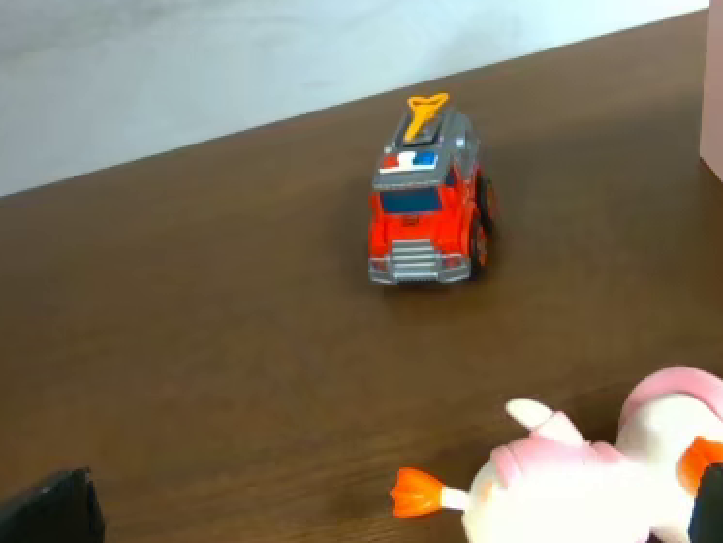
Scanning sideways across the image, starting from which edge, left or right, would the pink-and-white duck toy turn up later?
Left
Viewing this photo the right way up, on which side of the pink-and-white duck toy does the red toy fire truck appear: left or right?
Left
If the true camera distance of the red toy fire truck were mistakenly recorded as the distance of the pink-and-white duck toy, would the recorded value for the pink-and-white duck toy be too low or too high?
Too high
